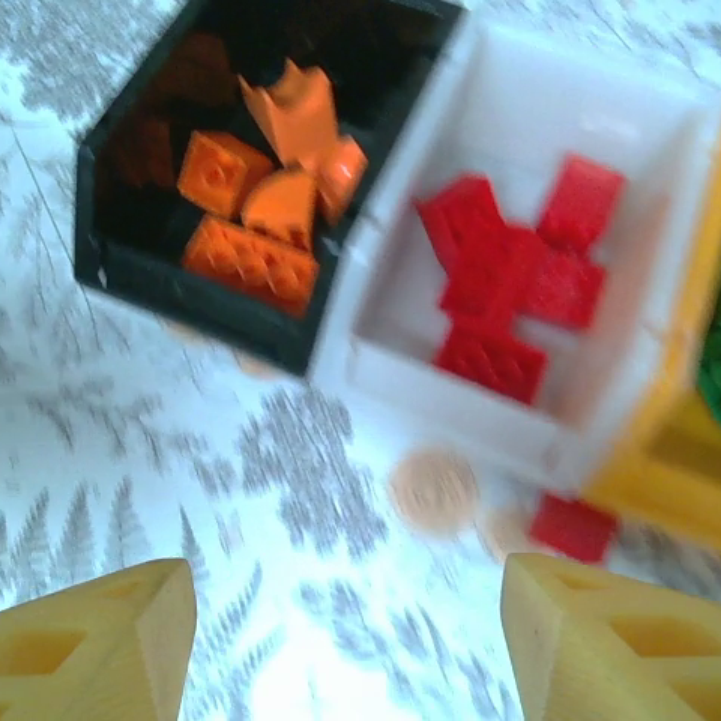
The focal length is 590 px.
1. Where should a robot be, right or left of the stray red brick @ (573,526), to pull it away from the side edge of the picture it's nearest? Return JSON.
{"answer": "left"}
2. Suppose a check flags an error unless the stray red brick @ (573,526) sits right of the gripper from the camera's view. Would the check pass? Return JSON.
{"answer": "yes"}
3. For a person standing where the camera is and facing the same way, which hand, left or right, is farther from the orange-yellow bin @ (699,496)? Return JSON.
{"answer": "left"}
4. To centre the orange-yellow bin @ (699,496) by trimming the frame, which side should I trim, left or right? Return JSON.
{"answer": "left"}
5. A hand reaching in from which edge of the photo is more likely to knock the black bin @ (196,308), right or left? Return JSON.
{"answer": "left"}
